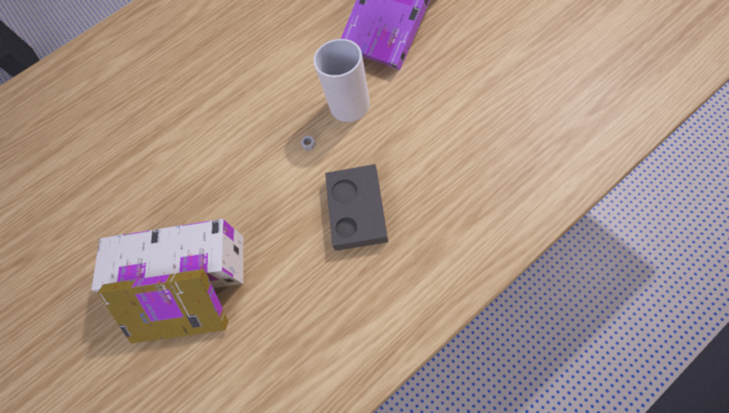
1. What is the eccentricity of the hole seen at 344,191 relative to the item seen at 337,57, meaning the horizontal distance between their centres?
13.2 cm
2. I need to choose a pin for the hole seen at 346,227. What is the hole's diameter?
2.4 cm
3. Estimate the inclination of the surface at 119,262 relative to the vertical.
90 degrees
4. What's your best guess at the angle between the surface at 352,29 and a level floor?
25 degrees
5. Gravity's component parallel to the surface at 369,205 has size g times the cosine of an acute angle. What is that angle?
90 degrees
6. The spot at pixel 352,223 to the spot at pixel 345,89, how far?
15.1 cm
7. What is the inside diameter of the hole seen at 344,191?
3.0 cm
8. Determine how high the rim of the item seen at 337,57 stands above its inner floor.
7.9 cm
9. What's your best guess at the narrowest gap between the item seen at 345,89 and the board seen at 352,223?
7.6 cm
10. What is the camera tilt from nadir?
25 degrees
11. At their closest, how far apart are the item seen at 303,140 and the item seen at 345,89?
4.1 cm
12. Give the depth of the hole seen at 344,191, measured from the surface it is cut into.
0.4 cm
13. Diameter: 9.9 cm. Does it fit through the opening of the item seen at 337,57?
nope
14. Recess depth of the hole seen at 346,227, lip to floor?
0.5 cm
